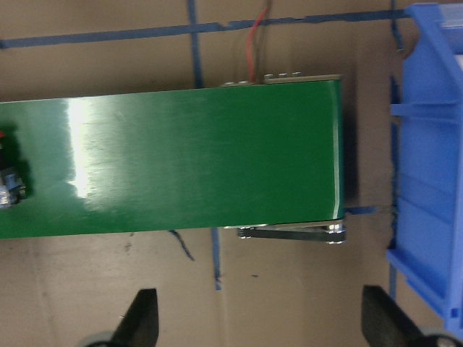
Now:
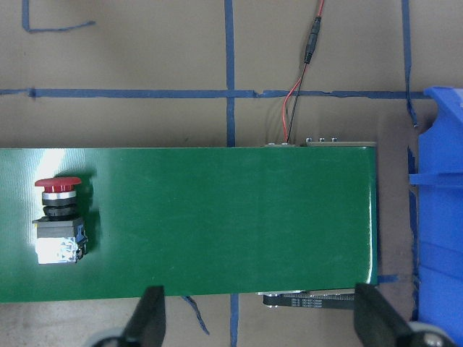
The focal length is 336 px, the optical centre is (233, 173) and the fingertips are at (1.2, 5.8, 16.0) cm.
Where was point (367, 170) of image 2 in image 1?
[332, 106]
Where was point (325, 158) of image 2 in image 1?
[285, 96]
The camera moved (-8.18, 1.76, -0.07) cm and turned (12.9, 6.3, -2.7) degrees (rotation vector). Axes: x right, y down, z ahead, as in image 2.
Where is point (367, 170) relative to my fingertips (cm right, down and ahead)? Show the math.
Match in image 1: (332, 106)
Lens distortion: small
Corrected for the turn = (332, 106) rotated by (-12.9, -6.3, 2.7) degrees = (293, 187)
Shift in x = 293 - 367 = -74 px
Pixels from centre = 293 - 233 = 60 px
Depth = (focal length * move right - pixels from centre * move ahead) / shift = (336 * (-8.18) - 60 * (-0.07)) / (-74) = (-2748.48 - (-4.2)) / (-74) = -2744.28 / (-74) = 37.1 cm
Right of the camera = (x - centre x) * depth / focal length = (367 - 233) * 37.1 / 336 = 14.8 cm
Down from the camera = (y - centre y) * depth / focal length = (170 - 173) * 37.1 / 336 = -0.3 cm
Offset = (right, down, depth) - fingertips = (14.8, -0.3, 37.1) - (1.2, 5.8, 16.0) = (13.6, -6.1, 21.1) cm
Would closing now pinch that exact spot? no
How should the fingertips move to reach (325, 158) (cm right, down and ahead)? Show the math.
Match in image 1: (285, 96)
Lens distortion: small
Corrected for the turn = (285, 96) rotated by (-12.9, -6.3, 2.7) degrees = (248, 175)
Shift in x = 248 - 325 = -77 px
Pixels from centre = 248 - 233 = 15 px
Depth = (focal length * move right - pixels from centre * move ahead) / shift = (336 * (-8.18) - 15 * (-0.07)) / (-77) = (-2748.48 - (-1.05)) / (-77) = -2747.43 / (-77) = 35.7 cm
Right of the camera = (x - centre x) * depth / focal length = (325 - 233) * 35.7 / 336 = 9.8 cm
Down from the camera = (y - centre y) * depth / focal length = (158 - 173) * 35.7 / 336 = -1.6 cm
Offset = (right, down, depth) - fingertips = (9.8, -1.6, 35.7) - (1.2, 5.8, 16.0) = (8.6, -7.4, 19.7) cm
Would closing now pinch that exact spot? no
